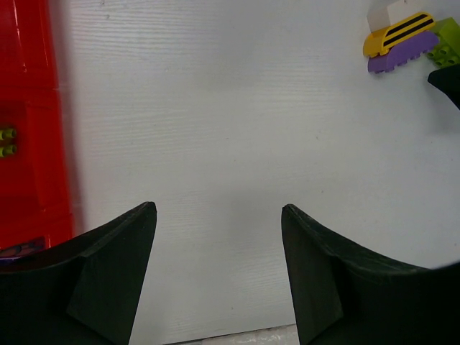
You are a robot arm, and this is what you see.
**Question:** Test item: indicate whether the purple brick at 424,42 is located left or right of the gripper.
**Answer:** right

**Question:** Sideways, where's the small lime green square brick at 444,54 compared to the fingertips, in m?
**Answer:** right: 0.240 meters

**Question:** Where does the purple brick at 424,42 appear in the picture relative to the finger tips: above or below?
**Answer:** above

